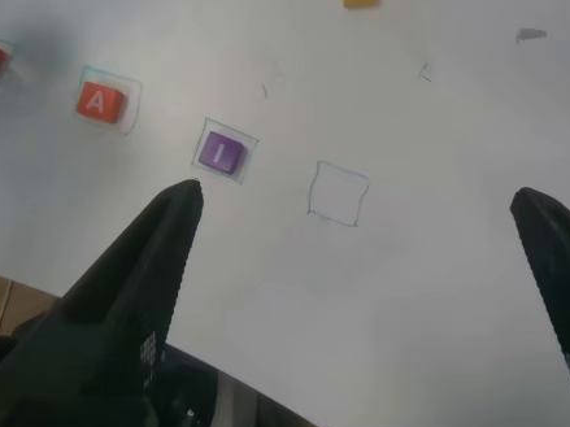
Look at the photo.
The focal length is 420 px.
Can you tell how far pixel (129, 195) is from the camera in cm? A rough figure will do.
Answer: 40 cm
How far does the camera sit from pixel (61, 201) in cm? A rough figure will do.
Answer: 41 cm
Would you say pixel (491, 85) sits under 20 cm away from the camera? Return a boolean.
Answer: false
How much distance separates the camera from pixel (418, 373) in cm? A rough figure will do.
Answer: 38 cm
distance from camera to pixel (318, 187) in cm? A rough figure will do.
Answer: 39 cm
In this picture, how far from the camera is pixel (360, 218) in cm? A rough figure will do.
Answer: 38 cm
